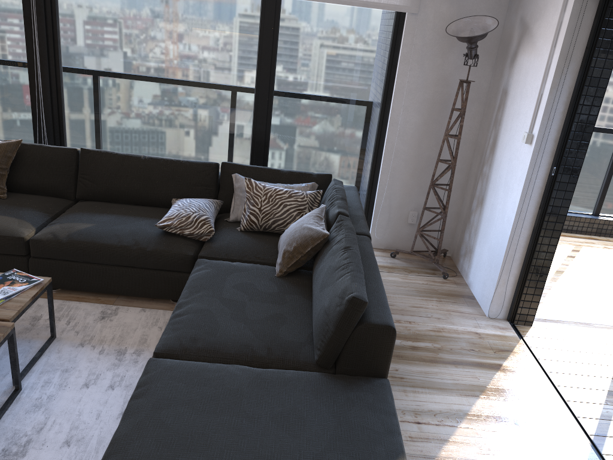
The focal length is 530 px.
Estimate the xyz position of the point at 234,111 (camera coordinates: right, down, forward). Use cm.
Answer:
(-55, -96, 405)

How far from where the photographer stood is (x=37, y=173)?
3.62m

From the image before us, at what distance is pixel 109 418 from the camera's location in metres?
2.27

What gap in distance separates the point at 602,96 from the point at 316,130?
6.38 ft

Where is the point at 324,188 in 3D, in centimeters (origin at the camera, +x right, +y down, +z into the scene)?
(12, -34, 368)

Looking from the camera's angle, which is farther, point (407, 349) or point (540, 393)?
point (407, 349)

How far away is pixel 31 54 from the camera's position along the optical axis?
387 centimetres

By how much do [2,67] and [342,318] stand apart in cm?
340

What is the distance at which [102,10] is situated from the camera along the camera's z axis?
3784mm

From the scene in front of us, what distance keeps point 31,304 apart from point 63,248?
2.20 feet

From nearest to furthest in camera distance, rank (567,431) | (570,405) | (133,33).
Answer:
(567,431) < (570,405) < (133,33)

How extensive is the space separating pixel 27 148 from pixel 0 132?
715 millimetres

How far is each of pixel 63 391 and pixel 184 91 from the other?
2.41 metres

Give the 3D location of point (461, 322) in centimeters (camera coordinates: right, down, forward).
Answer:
(99, 54, 339)

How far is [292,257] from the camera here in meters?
2.88

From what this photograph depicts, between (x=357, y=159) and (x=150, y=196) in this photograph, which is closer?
(x=150, y=196)

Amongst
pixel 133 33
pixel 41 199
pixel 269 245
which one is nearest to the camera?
pixel 269 245

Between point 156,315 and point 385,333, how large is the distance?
4.93ft

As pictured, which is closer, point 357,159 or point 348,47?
point 348,47

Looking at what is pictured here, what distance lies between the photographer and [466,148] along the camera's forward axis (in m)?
4.06

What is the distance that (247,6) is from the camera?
3770 mm

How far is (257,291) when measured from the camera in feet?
8.77

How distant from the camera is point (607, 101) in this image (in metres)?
35.6
